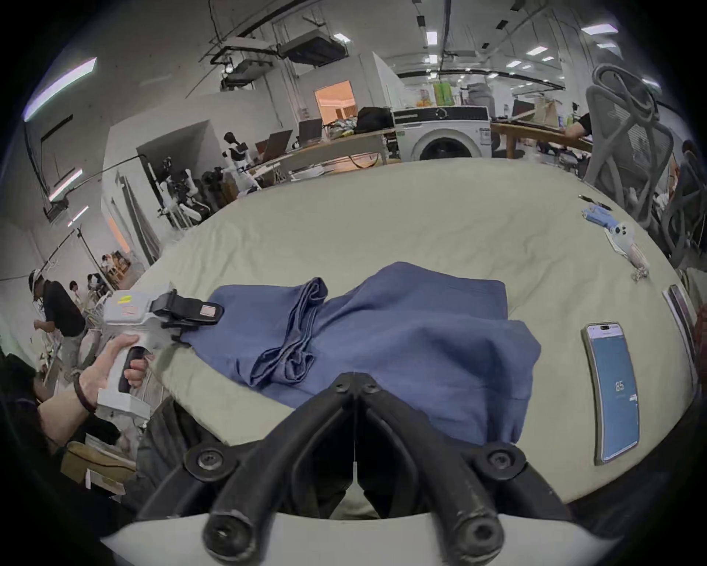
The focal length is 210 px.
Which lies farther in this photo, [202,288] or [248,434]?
[202,288]

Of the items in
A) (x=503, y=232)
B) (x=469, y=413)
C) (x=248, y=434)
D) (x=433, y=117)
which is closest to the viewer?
(x=469, y=413)

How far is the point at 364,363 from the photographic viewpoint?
16.7cm

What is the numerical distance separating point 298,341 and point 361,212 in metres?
0.35

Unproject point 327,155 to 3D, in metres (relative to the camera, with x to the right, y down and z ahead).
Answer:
(-0.165, -0.802, 1.151)

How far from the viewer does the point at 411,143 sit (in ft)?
3.49

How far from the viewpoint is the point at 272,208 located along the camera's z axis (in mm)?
711

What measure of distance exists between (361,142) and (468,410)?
4.227ft

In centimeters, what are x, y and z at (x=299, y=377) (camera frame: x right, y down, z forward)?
(-5.2, 9.1, 18.5)

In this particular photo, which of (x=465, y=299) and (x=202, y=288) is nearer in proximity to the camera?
(x=465, y=299)

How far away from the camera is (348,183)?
730 millimetres

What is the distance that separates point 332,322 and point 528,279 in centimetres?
24.9

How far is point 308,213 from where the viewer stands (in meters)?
0.55

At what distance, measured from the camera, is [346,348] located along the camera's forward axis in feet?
0.61

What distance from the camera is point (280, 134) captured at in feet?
3.72

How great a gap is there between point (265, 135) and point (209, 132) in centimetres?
159.6

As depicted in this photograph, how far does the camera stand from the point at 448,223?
0.34 meters

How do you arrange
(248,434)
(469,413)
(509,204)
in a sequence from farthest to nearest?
(509,204) > (248,434) > (469,413)

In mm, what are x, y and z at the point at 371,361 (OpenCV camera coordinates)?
(15, 65, 166)

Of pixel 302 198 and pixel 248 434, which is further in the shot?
pixel 302 198

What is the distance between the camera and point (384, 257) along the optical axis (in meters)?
0.31

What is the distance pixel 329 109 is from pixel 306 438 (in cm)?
700.9

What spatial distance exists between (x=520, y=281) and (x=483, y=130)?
1.22 m
